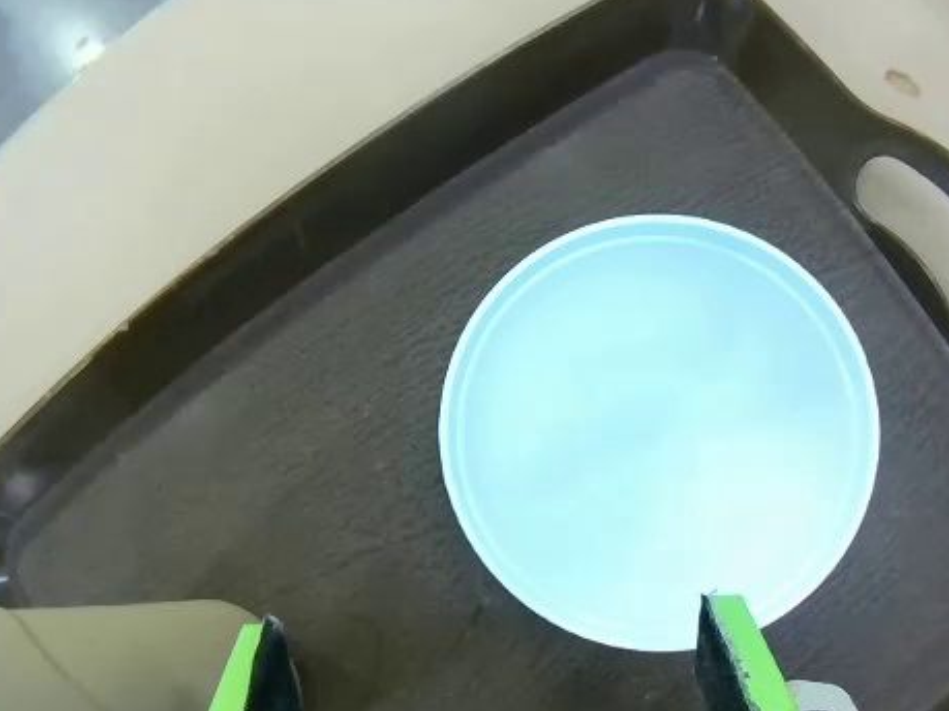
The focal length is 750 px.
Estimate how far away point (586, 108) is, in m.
0.26
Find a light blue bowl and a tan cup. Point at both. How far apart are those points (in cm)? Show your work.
Light blue bowl: pixel (656, 426), depth ≈ 18.9 cm
Tan cup: pixel (32, 697), depth ≈ 10.3 cm
Offset across the image ≈ 12.7 cm
Depth offset = 18.9 - 10.3 = 8.6 cm
Total distance = sqrt(offset across the image^2 + depth offset^2) = sqrt(12.7^2 + 8.6^2) = 15.3 cm
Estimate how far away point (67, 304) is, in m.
0.26
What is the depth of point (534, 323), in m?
0.19
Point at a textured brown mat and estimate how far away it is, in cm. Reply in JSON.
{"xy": [302, 449], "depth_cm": 24.4}
